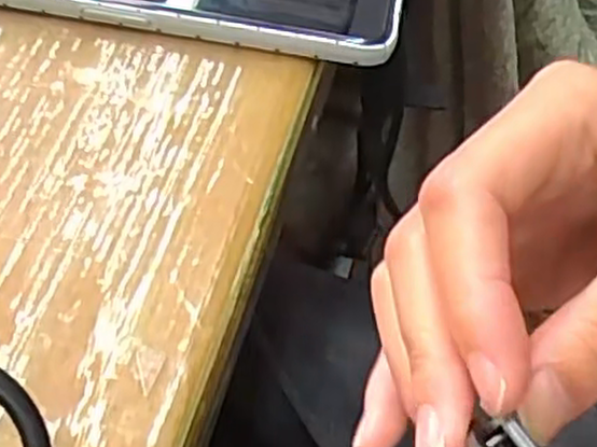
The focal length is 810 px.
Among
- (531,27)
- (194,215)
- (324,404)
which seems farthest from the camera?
(531,27)

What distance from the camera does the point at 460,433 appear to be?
14.9 centimetres

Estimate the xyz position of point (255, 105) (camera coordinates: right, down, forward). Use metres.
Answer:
(-0.015, -0.042, 0.283)

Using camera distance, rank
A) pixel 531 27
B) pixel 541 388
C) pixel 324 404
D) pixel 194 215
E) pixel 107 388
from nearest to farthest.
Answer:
1. pixel 541 388
2. pixel 107 388
3. pixel 194 215
4. pixel 324 404
5. pixel 531 27

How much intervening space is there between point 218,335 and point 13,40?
137 mm

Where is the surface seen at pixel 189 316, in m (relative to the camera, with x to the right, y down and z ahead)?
(-0.032, 0.027, 0.244)

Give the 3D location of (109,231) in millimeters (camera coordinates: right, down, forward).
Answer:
(-59, 2, 256)

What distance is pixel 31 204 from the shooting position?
25.9 cm

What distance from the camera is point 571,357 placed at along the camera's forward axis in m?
0.154

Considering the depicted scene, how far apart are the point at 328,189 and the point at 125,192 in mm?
536

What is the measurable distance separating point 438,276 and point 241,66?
0.518 feet

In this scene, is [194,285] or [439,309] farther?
[194,285]

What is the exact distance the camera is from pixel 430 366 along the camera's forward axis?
156 mm

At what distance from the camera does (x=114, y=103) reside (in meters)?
0.280

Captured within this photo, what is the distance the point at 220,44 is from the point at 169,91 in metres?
0.028

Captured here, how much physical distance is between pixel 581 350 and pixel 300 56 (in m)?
0.173

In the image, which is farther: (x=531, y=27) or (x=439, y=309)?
(x=531, y=27)

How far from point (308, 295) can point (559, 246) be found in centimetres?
35.6

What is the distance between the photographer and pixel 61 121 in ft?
0.909

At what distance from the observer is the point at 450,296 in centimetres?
15.4

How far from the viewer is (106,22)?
29.8cm

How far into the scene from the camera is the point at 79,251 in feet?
0.825

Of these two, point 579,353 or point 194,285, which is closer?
point 579,353
